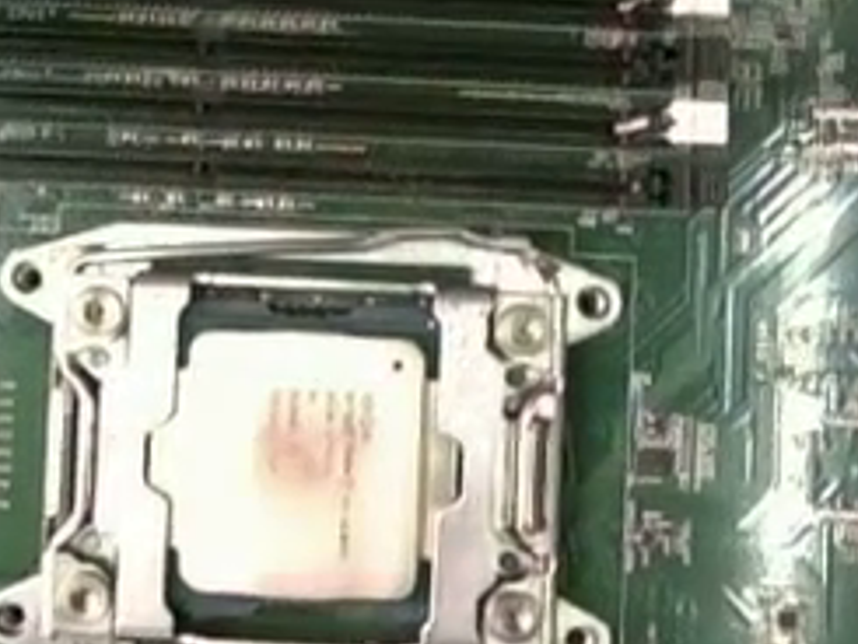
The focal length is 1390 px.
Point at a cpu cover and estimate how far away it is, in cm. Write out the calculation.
Location: (537, 435)
Edge pixels: (47, 451), (561, 463)
Size in pixels = √((561 − 47)² + (463 − 451)²) = 514 px
Real size ≈ 8.3 cm
Depth = focal length × real size / size in pixels = 1390 × 8.3 / 514 = 22.4 cm
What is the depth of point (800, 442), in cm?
23.1
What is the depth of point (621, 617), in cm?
22.8
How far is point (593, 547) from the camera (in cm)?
22.9
